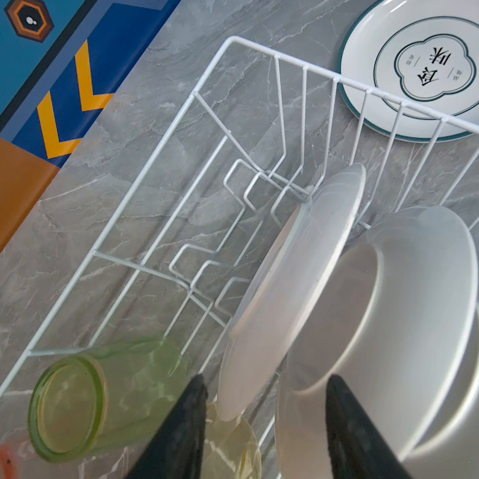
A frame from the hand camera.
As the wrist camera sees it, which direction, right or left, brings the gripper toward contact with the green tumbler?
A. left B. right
A.
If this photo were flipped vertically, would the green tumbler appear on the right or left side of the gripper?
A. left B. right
A.
